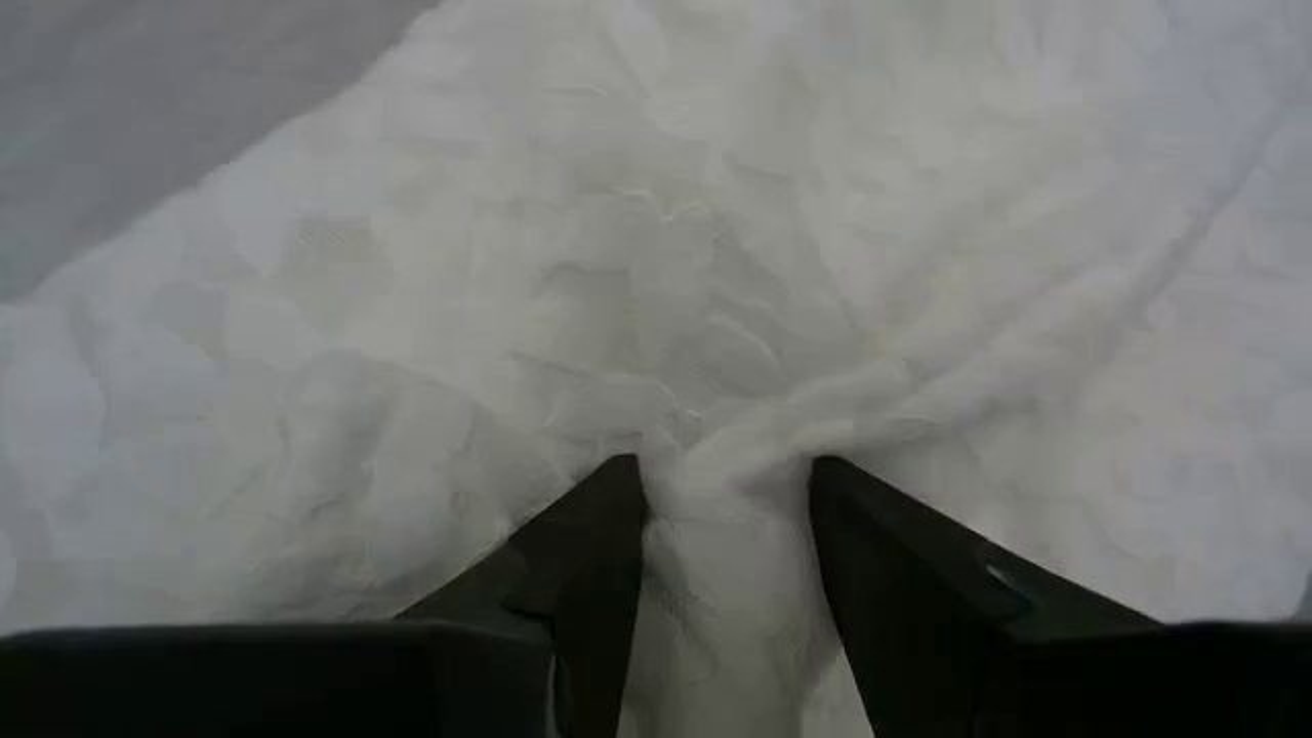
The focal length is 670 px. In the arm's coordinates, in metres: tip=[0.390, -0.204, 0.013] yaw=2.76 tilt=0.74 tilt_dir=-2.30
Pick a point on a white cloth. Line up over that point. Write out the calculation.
White cloth: at (730, 236)
Going straight down, the gripper lands at: (723, 491)
Offset right in the image ~ 0.001 m
Offset up in the image ~ 0.045 m
Image right, in the arm's axes = (cos(yaw), sin(yaw)) = (cos(2.76), sin(2.76)) = (-0.928, 0.372)
Image up, in the arm's axes = (-sin(yaw), cos(yaw)) = (-0.372, -0.928)
Move = offset right * image right + offset up * image up = 0.001 * (-0.928, 0.372) + 0.045 * (-0.372, -0.928) = (-0.018, -0.041) m
New position = tip + move = (0.390, -0.204) + (-0.018, -0.041) = (0.372, -0.245) m
Distance to move = sqrt((-0.018)**2 + (-0.041)**2) = 0.045 m
Lined up before the move (within 0.02 m)? 0.045 >= 0.02, so no
